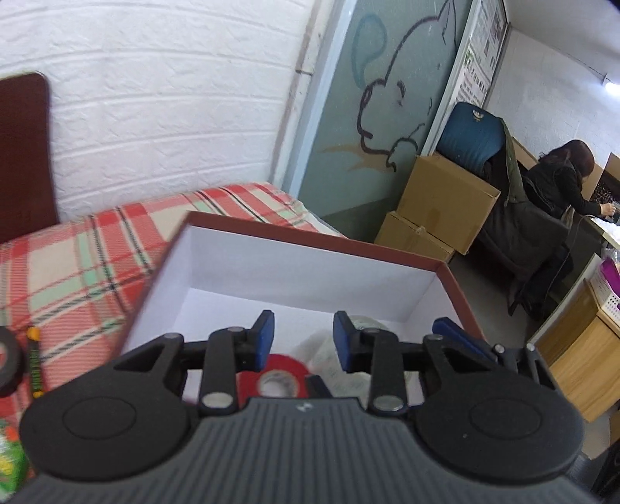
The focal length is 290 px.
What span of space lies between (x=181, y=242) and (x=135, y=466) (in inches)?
9.35

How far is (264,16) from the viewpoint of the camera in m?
0.41

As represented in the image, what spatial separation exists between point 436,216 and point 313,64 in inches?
31.65

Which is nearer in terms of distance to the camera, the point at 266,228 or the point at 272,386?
the point at 272,386

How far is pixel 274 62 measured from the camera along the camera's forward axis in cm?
49.7

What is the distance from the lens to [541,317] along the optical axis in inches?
50.42

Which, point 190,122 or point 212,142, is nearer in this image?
point 190,122

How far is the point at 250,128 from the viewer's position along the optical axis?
0.56 m

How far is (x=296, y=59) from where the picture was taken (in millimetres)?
529

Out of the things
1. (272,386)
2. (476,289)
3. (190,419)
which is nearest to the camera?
(190,419)

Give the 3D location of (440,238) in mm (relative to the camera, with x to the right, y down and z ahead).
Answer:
(574, -50, 1105)

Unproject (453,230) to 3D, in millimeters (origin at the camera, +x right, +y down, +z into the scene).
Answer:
(614, -79, 1066)

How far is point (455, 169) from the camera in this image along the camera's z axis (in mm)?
1119

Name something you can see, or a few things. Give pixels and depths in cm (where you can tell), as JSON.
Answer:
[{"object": "red tape roll", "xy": [277, 378], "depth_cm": 23.6}, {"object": "plaid cloth", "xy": [78, 271], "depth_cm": 27.3}, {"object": "black tape roll", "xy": [7, 368]}, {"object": "seated person", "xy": [558, 186]}]

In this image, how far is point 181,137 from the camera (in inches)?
18.10

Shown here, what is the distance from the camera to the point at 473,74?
119.8 cm

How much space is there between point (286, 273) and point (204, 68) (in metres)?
0.38

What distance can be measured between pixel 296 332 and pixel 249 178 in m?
0.44
